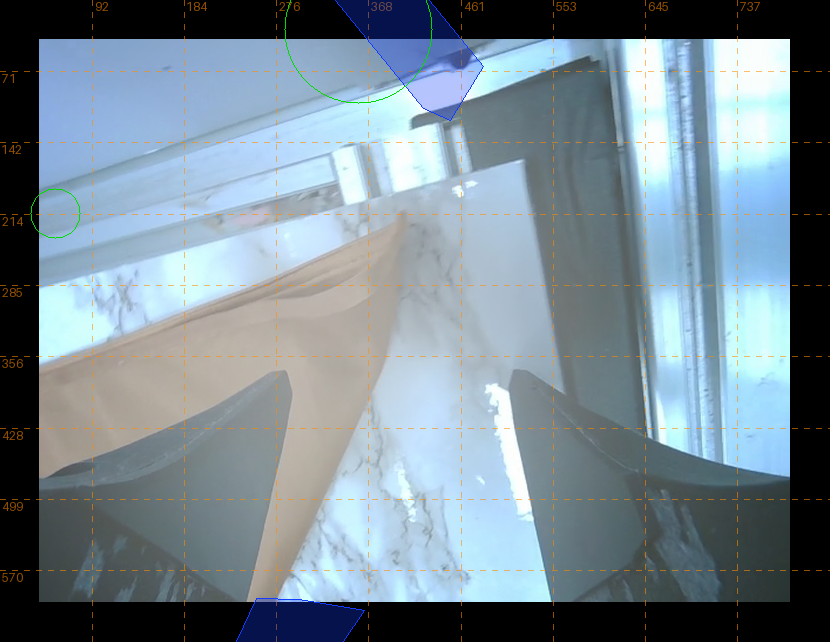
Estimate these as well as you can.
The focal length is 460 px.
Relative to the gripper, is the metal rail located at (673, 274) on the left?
No

